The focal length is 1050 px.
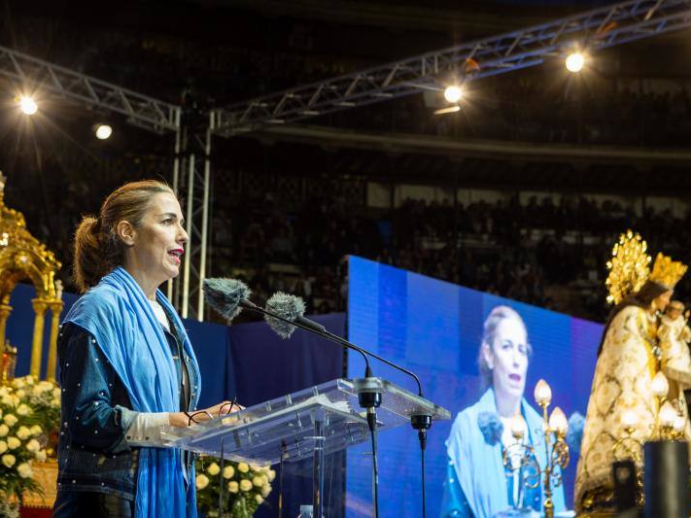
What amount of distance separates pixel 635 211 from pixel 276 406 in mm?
17783

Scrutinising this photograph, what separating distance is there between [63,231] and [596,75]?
34.3 feet

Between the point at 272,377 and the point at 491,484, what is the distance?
226cm

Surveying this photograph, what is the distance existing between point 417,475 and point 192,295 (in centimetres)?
440

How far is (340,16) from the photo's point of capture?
18.4 m

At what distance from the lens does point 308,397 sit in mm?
2652

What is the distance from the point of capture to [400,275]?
8222mm

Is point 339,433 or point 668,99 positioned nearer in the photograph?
point 339,433

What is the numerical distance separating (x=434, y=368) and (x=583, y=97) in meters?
12.1

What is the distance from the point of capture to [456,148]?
58.4ft

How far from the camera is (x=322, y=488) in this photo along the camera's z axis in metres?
2.73

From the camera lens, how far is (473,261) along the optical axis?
17.2m

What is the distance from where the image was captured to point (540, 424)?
29.8 feet

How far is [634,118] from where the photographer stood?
18.8m

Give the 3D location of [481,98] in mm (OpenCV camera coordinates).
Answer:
(2437, -2872, 18741)

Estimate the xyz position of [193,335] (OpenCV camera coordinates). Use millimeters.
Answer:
(-1415, 717, 9797)

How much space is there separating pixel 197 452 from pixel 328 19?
53.9ft

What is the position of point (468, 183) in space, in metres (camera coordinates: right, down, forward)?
(2.32, -1.42, 19.63)

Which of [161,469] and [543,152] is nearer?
[161,469]

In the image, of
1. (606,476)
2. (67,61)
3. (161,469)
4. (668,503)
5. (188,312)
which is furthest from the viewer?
(67,61)

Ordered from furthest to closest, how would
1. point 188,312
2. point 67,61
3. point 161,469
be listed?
1. point 67,61
2. point 188,312
3. point 161,469

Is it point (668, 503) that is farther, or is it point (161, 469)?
point (161, 469)

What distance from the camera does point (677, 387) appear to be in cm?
716
